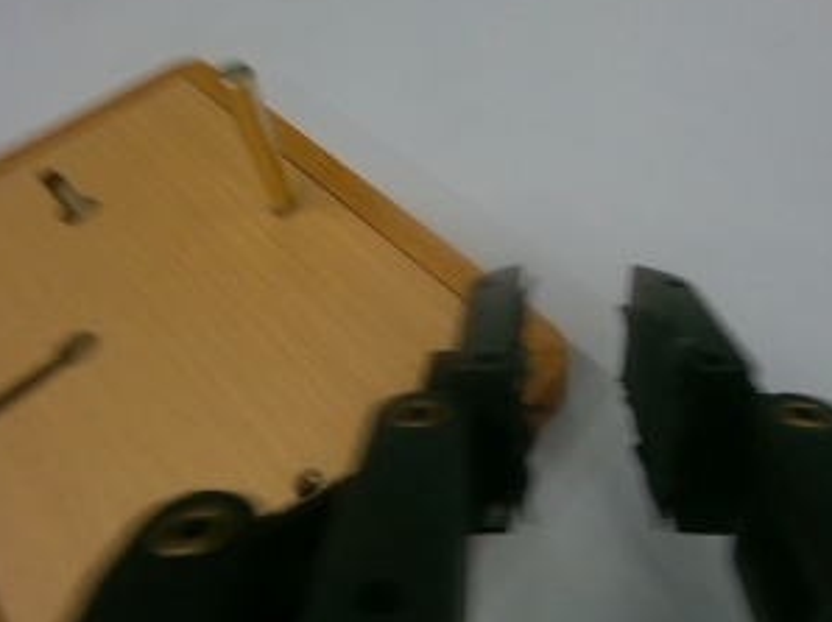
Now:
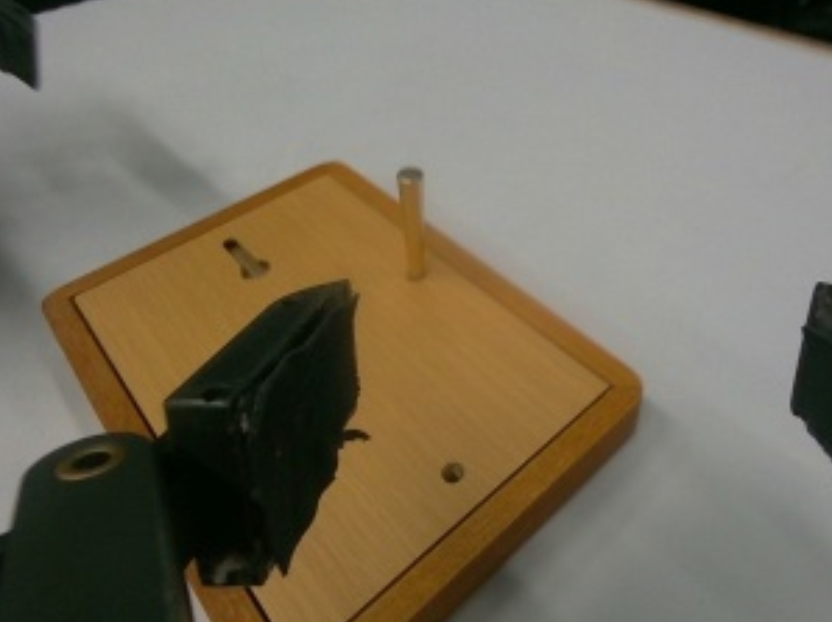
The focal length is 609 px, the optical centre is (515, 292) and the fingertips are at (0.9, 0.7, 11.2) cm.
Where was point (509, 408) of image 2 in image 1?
[388, 388]
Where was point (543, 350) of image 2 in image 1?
[438, 304]
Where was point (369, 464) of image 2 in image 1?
[202, 475]
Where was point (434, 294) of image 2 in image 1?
[305, 233]
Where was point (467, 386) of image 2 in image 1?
[336, 359]
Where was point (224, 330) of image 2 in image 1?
[32, 298]
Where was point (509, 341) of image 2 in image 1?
[395, 294]
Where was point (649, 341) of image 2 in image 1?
[582, 273]
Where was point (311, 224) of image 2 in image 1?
[158, 148]
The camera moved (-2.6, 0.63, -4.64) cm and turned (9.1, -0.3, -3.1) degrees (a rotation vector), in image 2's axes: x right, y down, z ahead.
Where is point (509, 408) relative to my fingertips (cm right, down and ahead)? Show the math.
Match in image 1: (388, 388)
Lens distortion: small
Corrected for the turn = (388, 388) rotated by (-9.1, 0.3, 3.1) degrees = (379, 483)
Parallax in x = 379 - 509 = -130 px
Pixels from centre = 379 - 515 = -136 px
Depth = (focal length * move right - pixels from centre * move ahead) / parallax = (609 * (-2.6) - (-136) * (-4.64)) / (-130) = (-1583.4 - 631.04) / (-130) = -2214.44 / (-130) = 17.0 cm
Right of the camera = (x - centre x) * depth / focal length = (509 - 515) * 17.0 / 609 = -0.2 cm
Down from the camera = (y - centre y) * depth / focal length = (408 - 292) * 17.0 / 609 = 3.2 cm
Offset = (right, down, depth) - fingertips = (-0.2, 3.2, 17.0) - (0.9, 0.7, 11.2) = (-1.1, 2.5, 5.8) cm
Between the fingers? no
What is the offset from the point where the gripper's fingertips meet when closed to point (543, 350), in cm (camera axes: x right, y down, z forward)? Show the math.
Match in image 1: (438, 304)
Lens distortion: small
Corrected for the turn = (438, 304) rotated by (-9.1, 0.3, 3.1) degrees = (437, 398)
Parallax in x = 437 - 543 = -106 px
Pixels from centre = 437 - 515 = -78 px
Depth = (focal length * move right - pixels from centre * move ahead) / parallax = (609 * (-2.6) - (-78) * (-4.64)) / (-106) = (-1583.4 - 361.92) / (-106) = -1945.32 / (-106) = 18.4 cm
Right of the camera = (x - centre x) * depth / focal length = (543 - 515) * 18.4 / 609 = 0.8 cm
Down from the camera = (y - centre y) * depth / focal length = (350 - 292) * 18.4 / 609 = 1.8 cm
Offset = (right, down, depth) - fingertips = (0.8, 1.8, 18.4) - (0.9, 0.7, 11.2) = (-0.1, 1.1, 7.2) cm
Between the fingers? no
